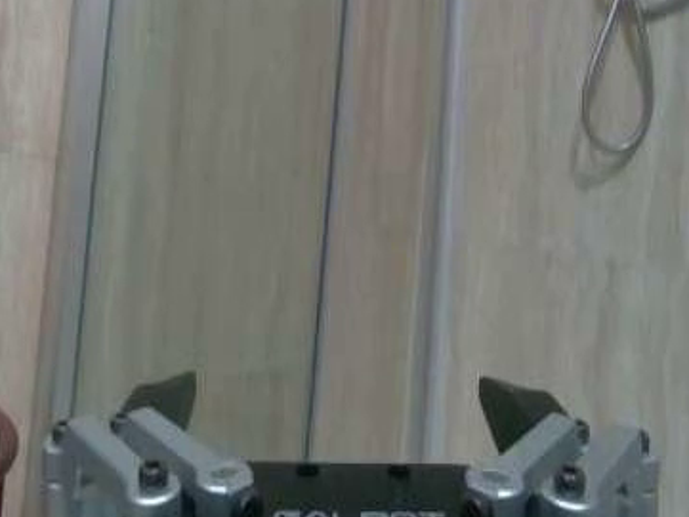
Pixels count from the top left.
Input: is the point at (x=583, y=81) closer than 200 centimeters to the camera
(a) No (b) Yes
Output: b
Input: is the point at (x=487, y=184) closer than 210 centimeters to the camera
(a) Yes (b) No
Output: a
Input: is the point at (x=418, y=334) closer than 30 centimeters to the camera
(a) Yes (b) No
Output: b
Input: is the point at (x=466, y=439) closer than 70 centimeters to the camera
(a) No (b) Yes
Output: a
